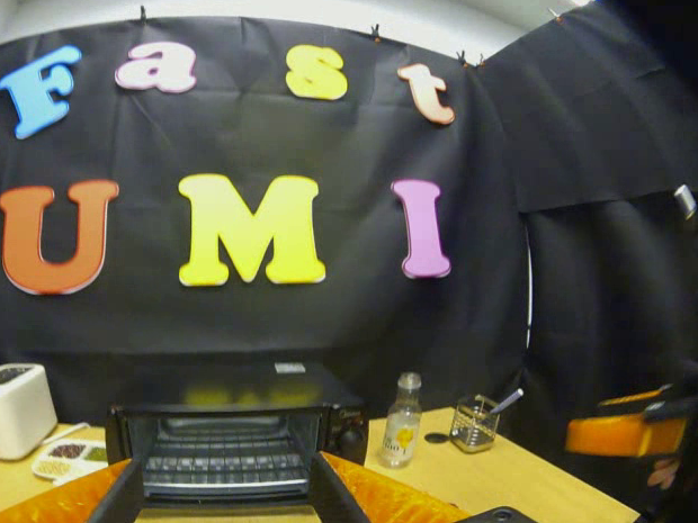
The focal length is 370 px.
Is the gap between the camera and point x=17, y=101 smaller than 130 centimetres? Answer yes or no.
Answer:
Yes.
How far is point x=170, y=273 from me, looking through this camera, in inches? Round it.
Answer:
27 inches.
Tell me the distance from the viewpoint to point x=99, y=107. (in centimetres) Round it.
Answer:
67 centimetres.
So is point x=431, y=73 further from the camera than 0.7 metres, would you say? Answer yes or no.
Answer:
Yes.
